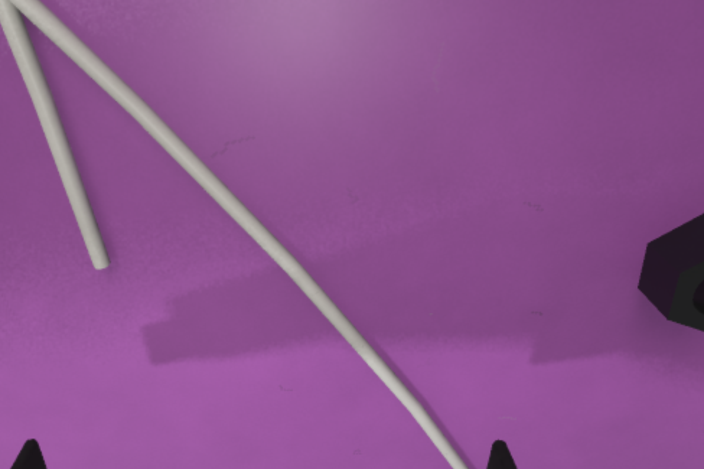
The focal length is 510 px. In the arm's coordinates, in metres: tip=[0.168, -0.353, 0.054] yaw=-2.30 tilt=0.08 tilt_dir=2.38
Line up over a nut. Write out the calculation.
Nut: at (688, 264)
Going straight down, the gripper lands at: (269, 352)
Gap right in the picture ≈ 0.101 m
Gap up in the picture ≈ 0.041 m
Picture right, in the arm's axes = (cos(yaw), sin(yaw)) = (cos(-2.30), sin(-2.30)) = (-0.666, -0.746)
Picture up, in the arm's axes = (-sin(yaw), cos(yaw)) = (0.746, -0.666)
Move = gap right × picture right + gap up × picture up = 0.101 × (-0.666, -0.746) + 0.041 × (0.746, -0.666) = (-0.037, -0.103) m
Target = tip + move = (0.168, -0.353) + (-0.037, -0.103) = (0.131, -0.456) m
Distance to move = √((-0.037)² + (-0.103)²) = 0.109 m
Lined up to begin with (within 0.02 m)? 0.109 ≥ 0.02, so no
